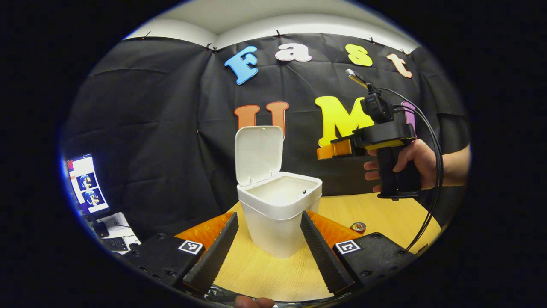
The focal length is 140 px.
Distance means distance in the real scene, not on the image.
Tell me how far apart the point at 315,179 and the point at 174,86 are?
964 mm

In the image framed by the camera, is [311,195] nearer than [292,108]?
Yes

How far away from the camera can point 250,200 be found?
0.33 meters

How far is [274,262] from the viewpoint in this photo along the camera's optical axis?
0.34 meters

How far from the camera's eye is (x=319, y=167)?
27.52 inches

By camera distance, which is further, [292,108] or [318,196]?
[292,108]

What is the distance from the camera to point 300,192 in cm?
46.4

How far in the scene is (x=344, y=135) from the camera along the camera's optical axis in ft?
2.08

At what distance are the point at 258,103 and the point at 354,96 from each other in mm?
548

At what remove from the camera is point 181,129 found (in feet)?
2.25

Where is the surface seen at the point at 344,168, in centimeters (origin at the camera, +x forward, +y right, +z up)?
(66.8, 38.8, -6.0)

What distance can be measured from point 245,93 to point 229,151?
1.353ft

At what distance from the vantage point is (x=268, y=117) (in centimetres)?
71.7

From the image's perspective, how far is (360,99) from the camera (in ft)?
1.88

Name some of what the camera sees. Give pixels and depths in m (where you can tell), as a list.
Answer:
- can (357,226): 0.366 m
- table (384,214)
- bin (277,214): 0.270 m

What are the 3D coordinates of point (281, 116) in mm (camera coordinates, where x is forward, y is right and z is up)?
(699, 47, 257)

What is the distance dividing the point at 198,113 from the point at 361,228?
1.10 meters

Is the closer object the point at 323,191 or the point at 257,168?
the point at 257,168
